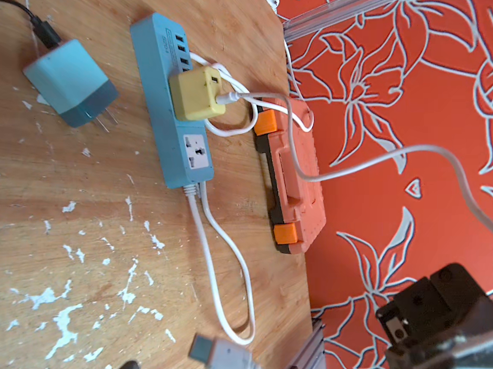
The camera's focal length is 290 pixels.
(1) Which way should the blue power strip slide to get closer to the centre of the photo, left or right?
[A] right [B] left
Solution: A
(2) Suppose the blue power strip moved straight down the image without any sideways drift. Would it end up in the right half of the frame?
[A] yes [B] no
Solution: B
